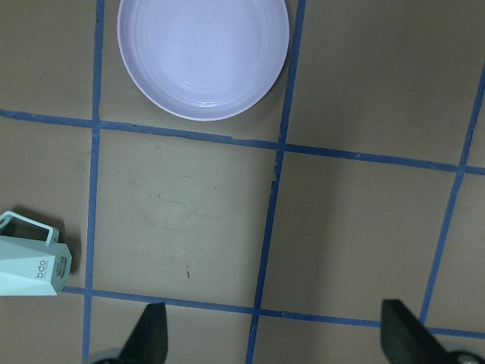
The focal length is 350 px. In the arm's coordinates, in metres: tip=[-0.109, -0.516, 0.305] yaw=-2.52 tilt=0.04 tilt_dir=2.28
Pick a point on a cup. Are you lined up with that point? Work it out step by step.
Cup: at (32, 267)
Where the gripper would land: (254, 189)
Gap right in the image ≈ -0.275 m
Gap up in the image ≈ -0.081 m
Image right, in the arm's axes = (cos(yaw), sin(yaw)) = (cos(-2.52), sin(-2.52)) = (-0.813, -0.582)
Image up, in the arm's axes = (-sin(yaw), cos(yaw)) = (0.582, -0.813)
Move = gap right × image right + gap up × image up = -0.275 × (-0.813, -0.582) + (-0.081) × (0.582, -0.813) = (0.176, 0.226) m
Target = tip + move = (-0.109, -0.516) + (0.176, 0.226) = (0.067, -0.290) m
Length of the move = √(0.176² + 0.226²) = 0.286 m
Lined up (within 0.02 m)? 0.286 ≥ 0.02, so no
